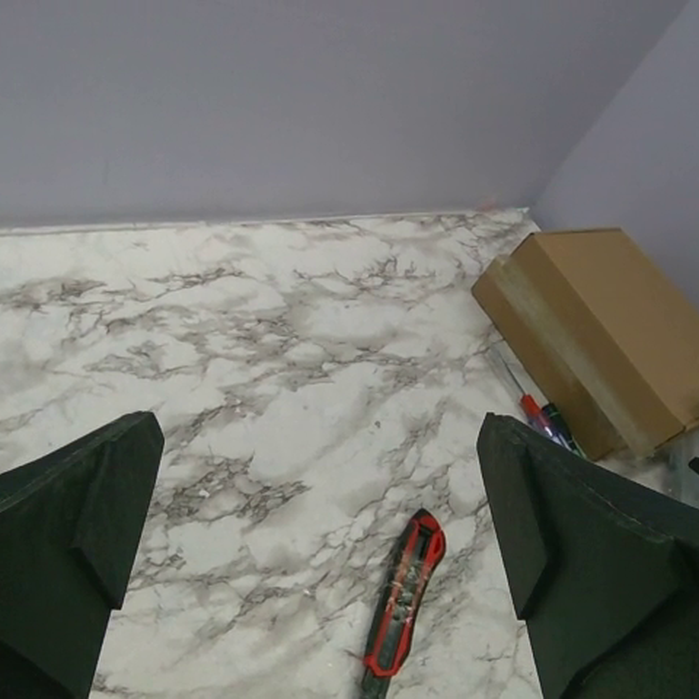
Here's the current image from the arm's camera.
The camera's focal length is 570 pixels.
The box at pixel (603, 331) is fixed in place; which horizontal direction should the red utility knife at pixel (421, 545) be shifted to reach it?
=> right
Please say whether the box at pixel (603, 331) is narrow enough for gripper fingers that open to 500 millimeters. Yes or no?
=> yes
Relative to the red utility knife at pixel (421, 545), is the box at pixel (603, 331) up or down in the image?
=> up
